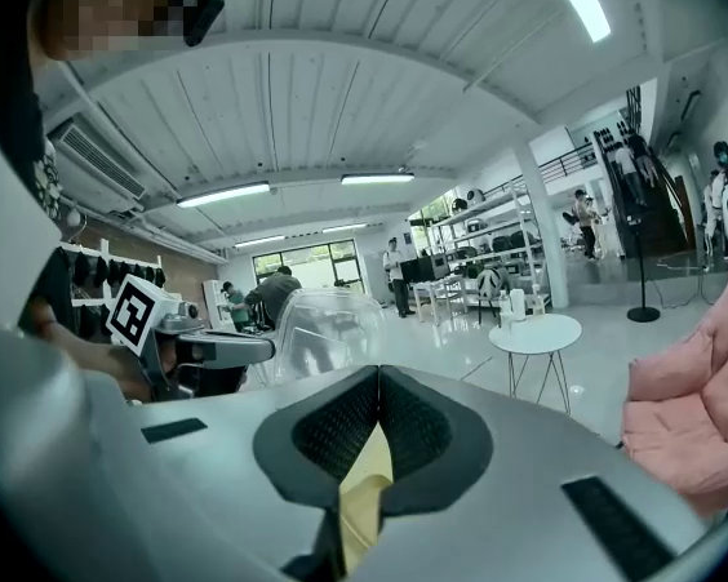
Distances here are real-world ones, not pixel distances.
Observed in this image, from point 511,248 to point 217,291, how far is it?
6.64 m

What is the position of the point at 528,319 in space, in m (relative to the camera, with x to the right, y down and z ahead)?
(0.990, 0.196, 0.957)

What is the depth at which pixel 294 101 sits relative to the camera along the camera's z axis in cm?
133.2

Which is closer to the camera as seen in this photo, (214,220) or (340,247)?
(214,220)

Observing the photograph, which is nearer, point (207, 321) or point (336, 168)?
point (336, 168)

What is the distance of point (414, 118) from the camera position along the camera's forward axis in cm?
181.4

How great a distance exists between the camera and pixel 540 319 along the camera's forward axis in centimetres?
89.4

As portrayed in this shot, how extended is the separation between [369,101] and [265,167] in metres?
1.69

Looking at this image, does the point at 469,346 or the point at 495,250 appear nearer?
the point at 469,346

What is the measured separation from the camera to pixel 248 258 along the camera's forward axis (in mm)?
4887

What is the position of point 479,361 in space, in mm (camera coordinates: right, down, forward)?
(1188, 767, 1801)

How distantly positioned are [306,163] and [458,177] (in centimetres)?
293.6

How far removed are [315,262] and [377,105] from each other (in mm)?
3788

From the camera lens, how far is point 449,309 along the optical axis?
3.65 metres

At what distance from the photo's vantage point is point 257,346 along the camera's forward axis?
0.20 m

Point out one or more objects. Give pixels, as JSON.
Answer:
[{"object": "container", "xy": [314, 324]}]

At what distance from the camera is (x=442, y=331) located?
2.97 m

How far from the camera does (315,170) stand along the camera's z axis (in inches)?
103.23
